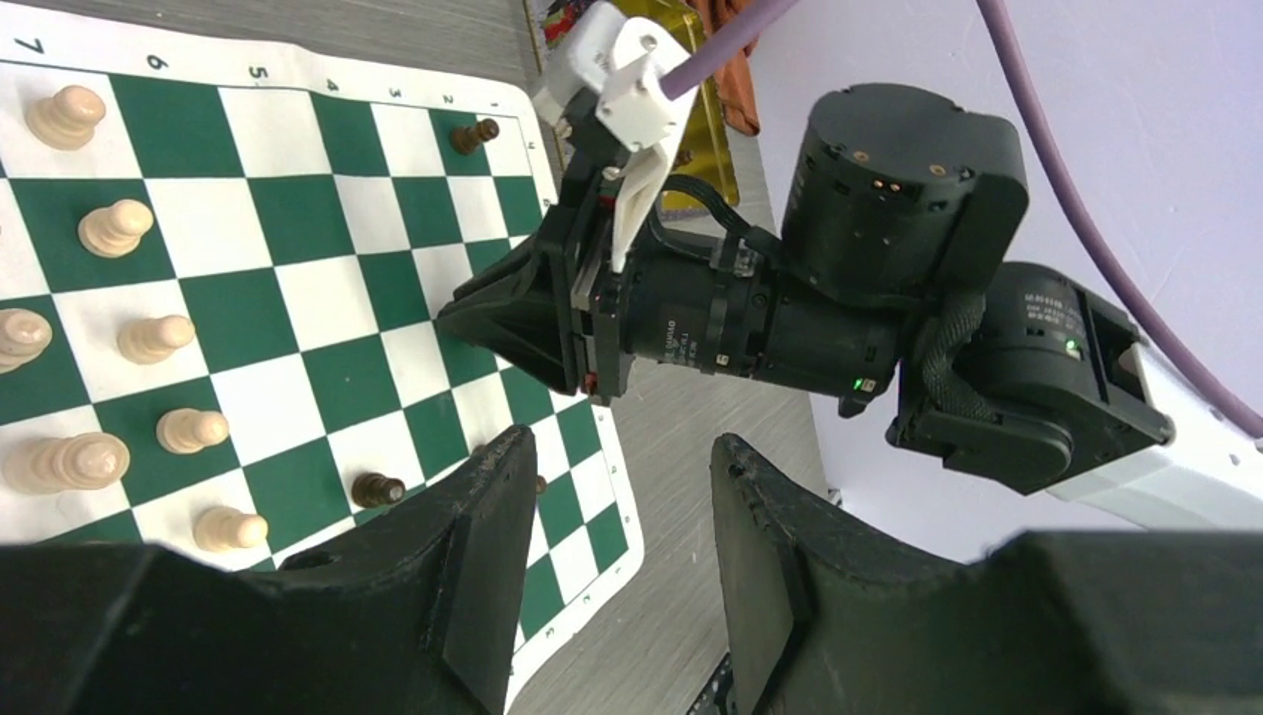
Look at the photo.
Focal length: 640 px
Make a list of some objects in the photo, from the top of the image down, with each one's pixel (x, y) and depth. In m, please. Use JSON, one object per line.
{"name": "light wooden chess piece", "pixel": [67, 119], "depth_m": 0.200}
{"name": "dark brown chess piece", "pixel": [465, 140], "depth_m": 0.358}
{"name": "light wooden chess piece", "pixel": [113, 231], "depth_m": 0.206}
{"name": "green and white chessboard", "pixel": [239, 256], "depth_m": 0.256}
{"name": "light wooden chess piece", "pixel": [24, 334], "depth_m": 0.168}
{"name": "light wooden chess piece", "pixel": [142, 341], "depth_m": 0.216}
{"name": "light wooden chess piece", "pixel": [180, 431], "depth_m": 0.221}
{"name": "light wooden chess piece", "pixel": [91, 461], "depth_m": 0.170}
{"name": "light wooden chess piece", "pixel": [221, 528], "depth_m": 0.227}

